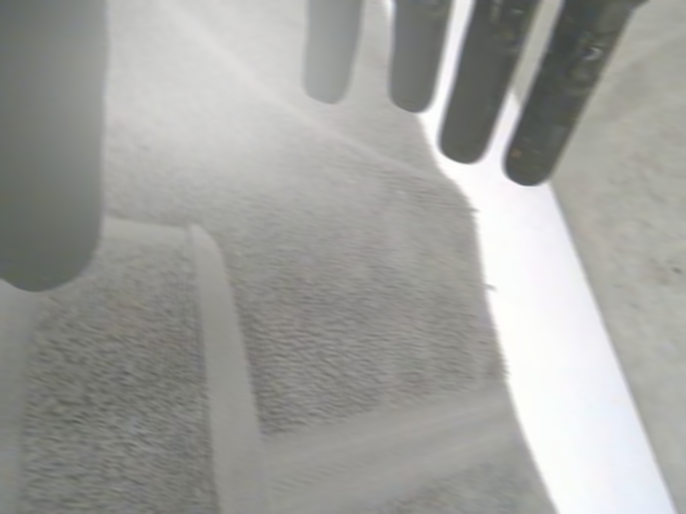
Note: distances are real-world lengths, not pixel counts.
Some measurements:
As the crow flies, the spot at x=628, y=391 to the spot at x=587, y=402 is 3.1 inches.
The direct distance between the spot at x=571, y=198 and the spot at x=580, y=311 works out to 4.9 inches.
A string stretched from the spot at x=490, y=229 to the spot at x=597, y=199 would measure 6.3 inches.
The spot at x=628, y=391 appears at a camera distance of 21.1 inches.
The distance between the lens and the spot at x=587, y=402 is 19.1 inches.
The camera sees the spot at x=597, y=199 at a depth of 22.4 inches.
